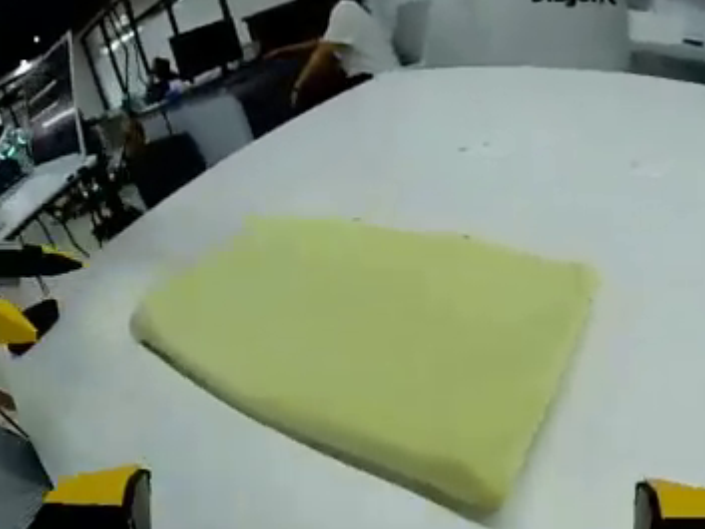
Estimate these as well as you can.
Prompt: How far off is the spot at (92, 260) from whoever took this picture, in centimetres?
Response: 58.6 centimetres

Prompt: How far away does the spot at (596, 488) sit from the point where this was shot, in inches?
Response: 6.5 inches

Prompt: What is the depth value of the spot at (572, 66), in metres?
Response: 2.126 metres

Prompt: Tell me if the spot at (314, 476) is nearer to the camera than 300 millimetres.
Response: yes

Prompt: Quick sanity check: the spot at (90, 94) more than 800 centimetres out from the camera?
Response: no

